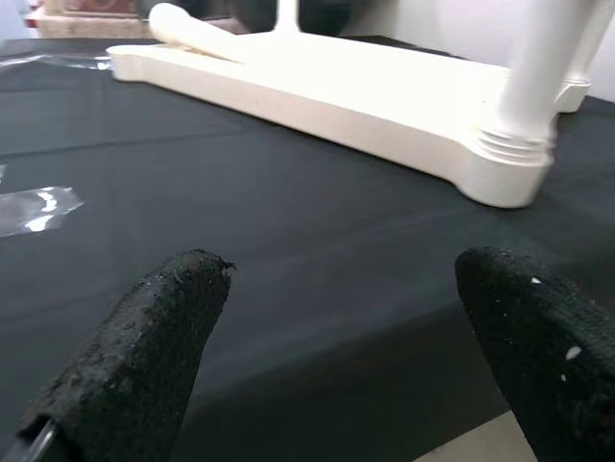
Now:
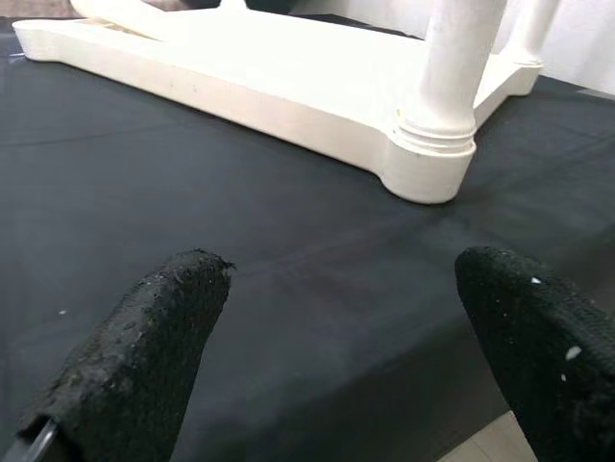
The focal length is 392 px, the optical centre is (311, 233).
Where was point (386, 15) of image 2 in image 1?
[434, 38]
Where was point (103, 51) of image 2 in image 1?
[186, 72]
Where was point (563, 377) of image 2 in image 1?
on the gripper
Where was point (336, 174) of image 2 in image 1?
[413, 181]
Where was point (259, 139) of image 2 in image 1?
[336, 149]
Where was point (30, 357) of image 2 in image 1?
hidden
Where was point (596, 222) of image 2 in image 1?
out of view
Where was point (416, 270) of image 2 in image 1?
hidden
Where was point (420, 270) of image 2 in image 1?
hidden
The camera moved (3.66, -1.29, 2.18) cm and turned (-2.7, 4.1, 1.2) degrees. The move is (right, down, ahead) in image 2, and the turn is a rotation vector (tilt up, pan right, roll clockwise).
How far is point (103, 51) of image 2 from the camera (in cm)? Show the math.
Match in image 1: (186, 72)
Lens distortion: small
Corrected for the turn = (186, 72) rotated by (2.7, -4.1, -1.2) degrees = (148, 48)
Disparity in x = 148 - 103 = 45 px
Pixels from centre = 148 - 311 = -163 px
Depth = (focal length * move right - pixels from centre * move ahead) / disparity = (392 * 3.66 - (-163) * 2.18) / 45 = (1434.72 - (-355.34)) / 45 = 1790.06 / 45 = 39.8 cm
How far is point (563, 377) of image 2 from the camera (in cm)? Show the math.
Match in image 1: it moves with the camera, so can't triangulate
Depth: about 6.4 cm
